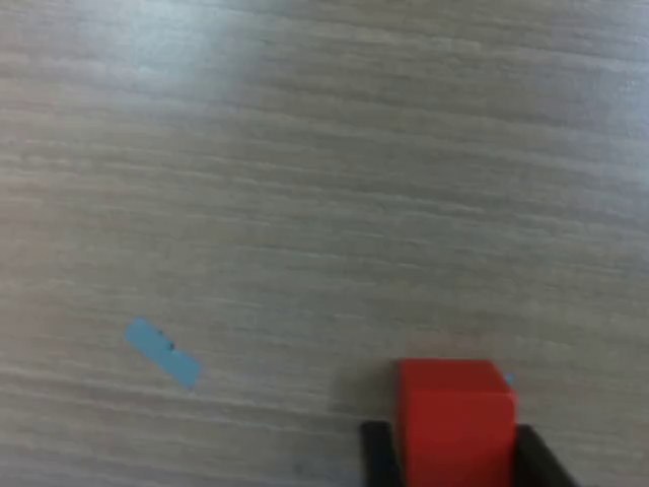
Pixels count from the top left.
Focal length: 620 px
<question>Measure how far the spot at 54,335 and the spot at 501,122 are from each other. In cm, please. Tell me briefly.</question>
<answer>Approximately 13.4 cm.</answer>
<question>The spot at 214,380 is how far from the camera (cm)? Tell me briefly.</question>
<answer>Approximately 17.3 cm.</answer>
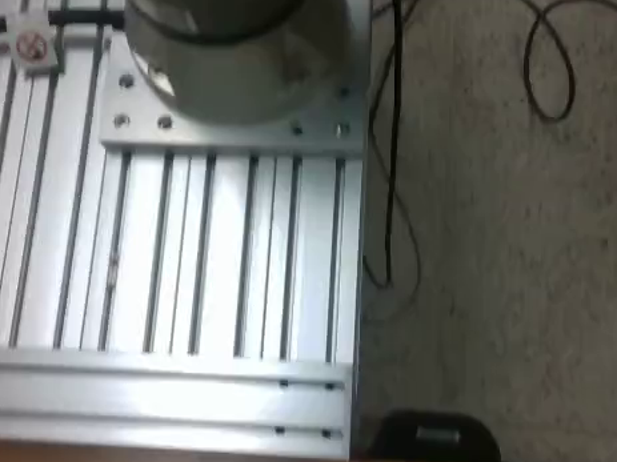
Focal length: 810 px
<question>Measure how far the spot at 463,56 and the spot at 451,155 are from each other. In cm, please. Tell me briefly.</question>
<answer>Approximately 18.5 cm.</answer>
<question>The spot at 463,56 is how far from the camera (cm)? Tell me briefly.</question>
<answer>Approximately 143.4 cm.</answer>
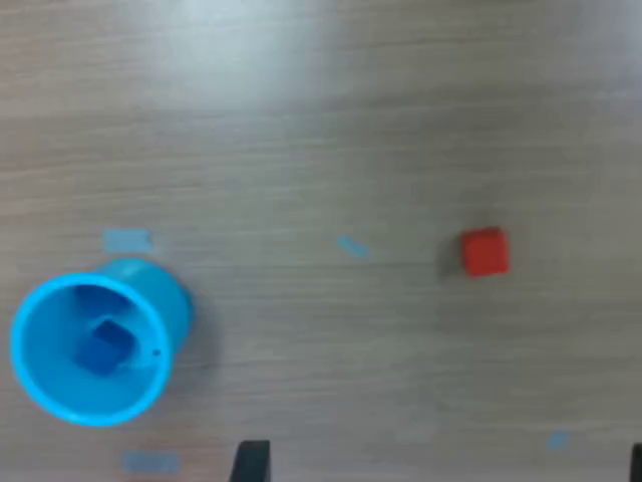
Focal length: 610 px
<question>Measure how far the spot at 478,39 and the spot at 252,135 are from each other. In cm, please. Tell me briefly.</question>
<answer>Approximately 15.8 cm.</answer>
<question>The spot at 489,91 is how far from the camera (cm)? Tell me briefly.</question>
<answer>Approximately 39.7 cm.</answer>
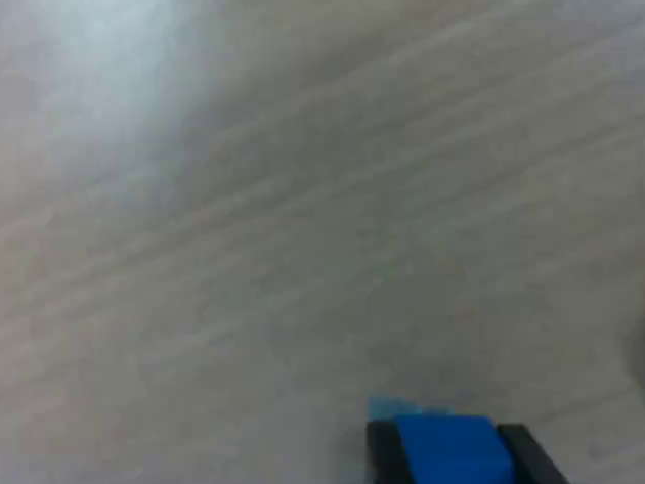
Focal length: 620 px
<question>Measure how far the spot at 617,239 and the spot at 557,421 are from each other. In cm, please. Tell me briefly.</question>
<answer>Approximately 5.1 cm.</answer>
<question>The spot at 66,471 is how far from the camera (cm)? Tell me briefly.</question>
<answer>Approximately 18.0 cm.</answer>
